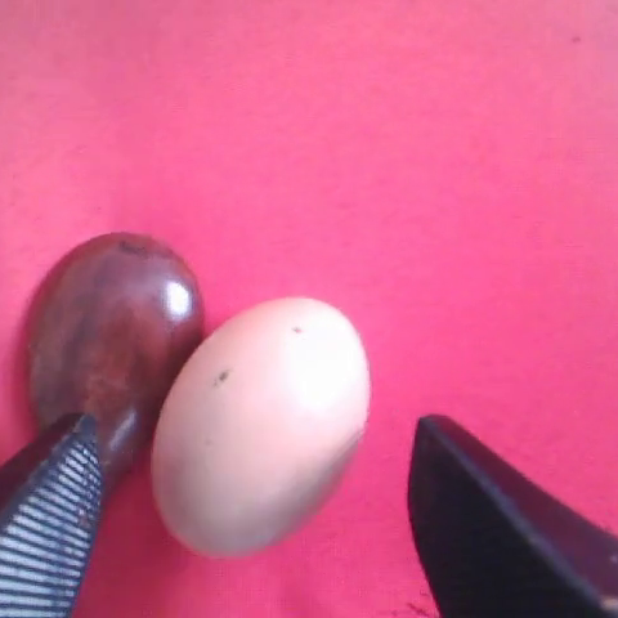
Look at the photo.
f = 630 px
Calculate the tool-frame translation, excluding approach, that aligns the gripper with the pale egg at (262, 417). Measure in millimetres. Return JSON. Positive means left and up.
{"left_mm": 0, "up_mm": 8}
